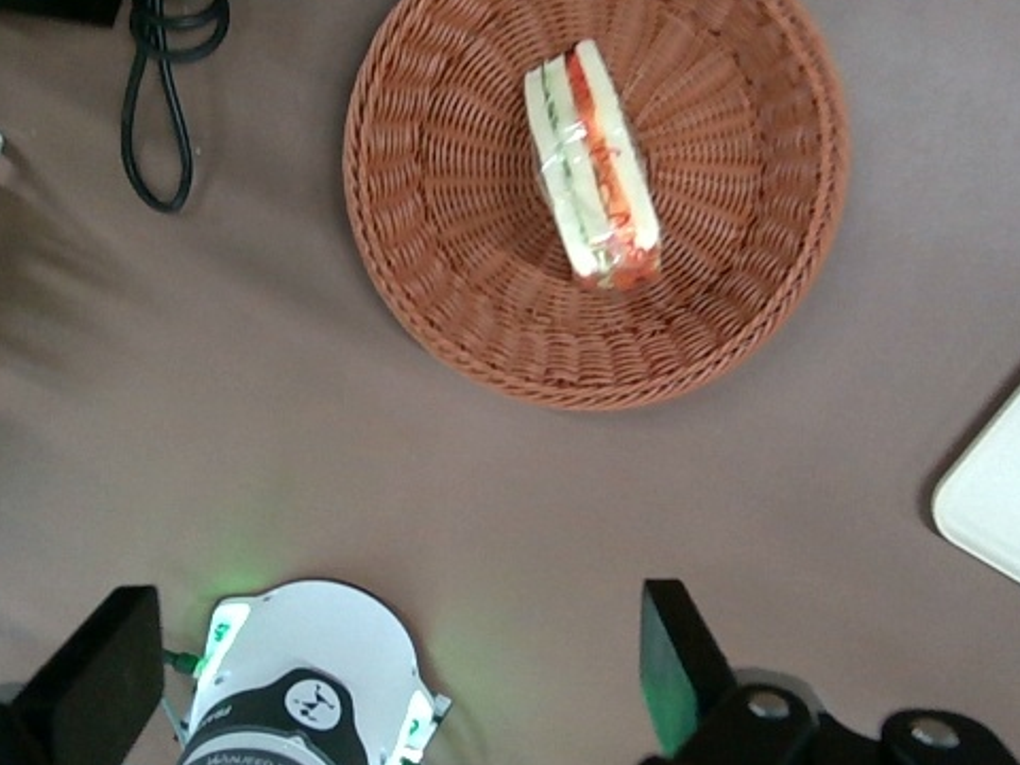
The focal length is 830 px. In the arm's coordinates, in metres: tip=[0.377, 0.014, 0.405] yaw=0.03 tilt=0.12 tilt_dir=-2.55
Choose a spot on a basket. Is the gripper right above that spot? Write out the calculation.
Basket: pixel (443, 224)
Spot straight below the gripper: (545, 264)
Error right in the image ≈ -0.067 m
Error up in the image ≈ 0.027 m
Image right, in the arm's axes = (cos(yaw), sin(yaw)) = (cos(0.03), sin(0.03)) = (1.000, 0.030)
Image up, in the arm's axes = (-sin(yaw), cos(yaw)) = (-0.030, 1.000)
Move = error right × image right + error up × image up = -0.067 × (1.000, 0.030) + 0.027 × (-0.030, 1.000) = (-0.068, 0.025) m
Goal = tip + move = (0.377, 0.014) + (-0.068, 0.025) = (0.309, 0.039) m
Length of the move = √((-0.068)² + 0.025²) = 0.072 m
Lined up (within 0.02 m)? 0.072 ≥ 0.02, so no
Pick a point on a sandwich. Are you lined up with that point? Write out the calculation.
Sandwich: pixel (589, 171)
Spot straight below the gripper: (545, 264)
Error right in the image ≈ 0.028 m
Error up in the image ≈ 0.064 m
Image right, in the arm's axes = (cos(yaw), sin(yaw)) = (cos(0.03), sin(0.03)) = (1.000, 0.030)
Image up, in the arm's axes = (-sin(yaw), cos(yaw)) = (-0.030, 1.000)
Move = error right × image right + error up × image up = 0.028 × (1.000, 0.030) + 0.064 × (-0.030, 1.000) = (0.026, 0.065) m
Goal = tip + move = (0.377, 0.014) + (0.026, 0.065) = (0.403, 0.079) m
Length of the move = √(0.026² + 0.065²) = 0.070 m
Lined up (within 0.02 m)? 0.070 ≥ 0.02, so no
